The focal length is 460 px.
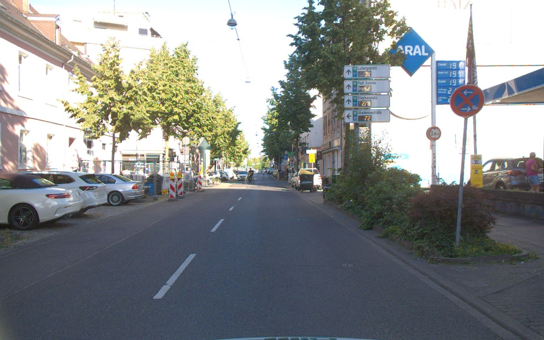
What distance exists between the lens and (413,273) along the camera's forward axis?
7170 millimetres

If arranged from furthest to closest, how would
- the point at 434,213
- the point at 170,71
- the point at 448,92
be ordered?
the point at 170,71 > the point at 448,92 > the point at 434,213

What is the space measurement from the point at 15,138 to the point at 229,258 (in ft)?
63.4

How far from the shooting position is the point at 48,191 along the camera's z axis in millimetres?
12292

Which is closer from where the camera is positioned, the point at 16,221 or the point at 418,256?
the point at 418,256

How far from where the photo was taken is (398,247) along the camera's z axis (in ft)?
30.1

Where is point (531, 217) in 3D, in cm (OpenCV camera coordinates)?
(703, 131, 1264)

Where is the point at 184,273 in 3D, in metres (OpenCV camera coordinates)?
(-1.39, 1.53, 6.91)

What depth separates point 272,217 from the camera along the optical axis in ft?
49.7

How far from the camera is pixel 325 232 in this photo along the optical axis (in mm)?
11552

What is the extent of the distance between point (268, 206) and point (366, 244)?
33.5ft

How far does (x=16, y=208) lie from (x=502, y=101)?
19397mm

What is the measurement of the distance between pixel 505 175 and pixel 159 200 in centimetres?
1668

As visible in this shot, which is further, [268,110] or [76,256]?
[268,110]

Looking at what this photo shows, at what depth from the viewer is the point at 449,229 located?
28.0 feet

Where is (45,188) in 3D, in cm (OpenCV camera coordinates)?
(-624, 55, 1237)

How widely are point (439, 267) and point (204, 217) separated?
31.2 ft

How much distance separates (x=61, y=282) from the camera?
21.8ft

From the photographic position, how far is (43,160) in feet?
84.3

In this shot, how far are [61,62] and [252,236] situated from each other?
22642mm

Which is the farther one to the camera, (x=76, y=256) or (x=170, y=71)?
(x=170, y=71)

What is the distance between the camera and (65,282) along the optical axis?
6665 millimetres

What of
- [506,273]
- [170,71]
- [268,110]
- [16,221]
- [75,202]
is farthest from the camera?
[268,110]
